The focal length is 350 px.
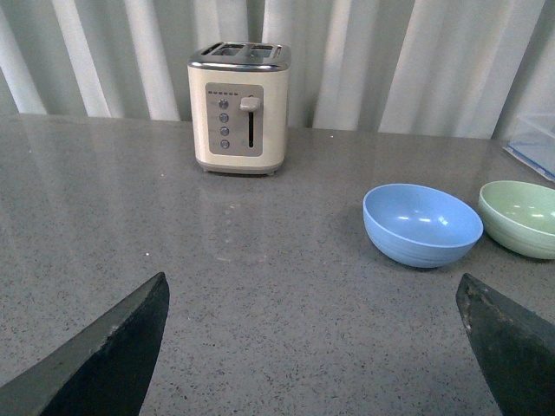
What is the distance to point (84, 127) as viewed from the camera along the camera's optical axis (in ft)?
2.53

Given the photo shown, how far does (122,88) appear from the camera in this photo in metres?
0.80

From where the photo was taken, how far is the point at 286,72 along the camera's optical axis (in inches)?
19.51

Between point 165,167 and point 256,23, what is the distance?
36.0 cm

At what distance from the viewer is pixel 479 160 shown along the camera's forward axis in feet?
2.23

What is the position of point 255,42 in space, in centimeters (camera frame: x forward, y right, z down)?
(72.3, -4.6, -35.9)

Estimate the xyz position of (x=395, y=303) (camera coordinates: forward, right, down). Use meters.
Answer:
(0.347, 0.118, 0.091)

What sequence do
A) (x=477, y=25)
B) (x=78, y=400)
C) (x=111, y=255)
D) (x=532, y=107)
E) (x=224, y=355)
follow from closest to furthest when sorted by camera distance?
(x=78, y=400), (x=224, y=355), (x=111, y=255), (x=477, y=25), (x=532, y=107)

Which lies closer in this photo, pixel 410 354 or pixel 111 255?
pixel 410 354

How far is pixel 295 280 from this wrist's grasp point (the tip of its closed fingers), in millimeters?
276

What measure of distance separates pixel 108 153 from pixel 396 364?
0.60 m

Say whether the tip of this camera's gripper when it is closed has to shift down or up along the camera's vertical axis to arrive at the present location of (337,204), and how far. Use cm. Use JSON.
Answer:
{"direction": "up", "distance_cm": 3.3}

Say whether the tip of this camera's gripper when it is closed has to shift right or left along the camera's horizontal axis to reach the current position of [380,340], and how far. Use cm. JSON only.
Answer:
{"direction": "right", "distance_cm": 8.3}

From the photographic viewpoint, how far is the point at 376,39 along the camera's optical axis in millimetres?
698

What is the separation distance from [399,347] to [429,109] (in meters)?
0.63

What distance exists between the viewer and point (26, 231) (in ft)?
1.43

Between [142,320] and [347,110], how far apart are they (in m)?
0.76

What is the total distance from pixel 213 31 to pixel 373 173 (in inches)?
17.05

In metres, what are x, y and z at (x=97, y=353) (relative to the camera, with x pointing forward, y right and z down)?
(0.067, -0.035, 0.027)

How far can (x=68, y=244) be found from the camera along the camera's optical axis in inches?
16.24

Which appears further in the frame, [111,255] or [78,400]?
[111,255]

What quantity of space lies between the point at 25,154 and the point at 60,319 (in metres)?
0.46

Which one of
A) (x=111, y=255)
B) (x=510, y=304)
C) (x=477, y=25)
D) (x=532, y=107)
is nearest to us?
(x=510, y=304)

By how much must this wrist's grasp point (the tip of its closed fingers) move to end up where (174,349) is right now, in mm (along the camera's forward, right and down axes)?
(193, -97, 96)

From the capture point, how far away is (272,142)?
1.767ft

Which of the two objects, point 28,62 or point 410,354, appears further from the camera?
point 28,62

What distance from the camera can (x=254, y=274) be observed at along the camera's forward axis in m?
0.38
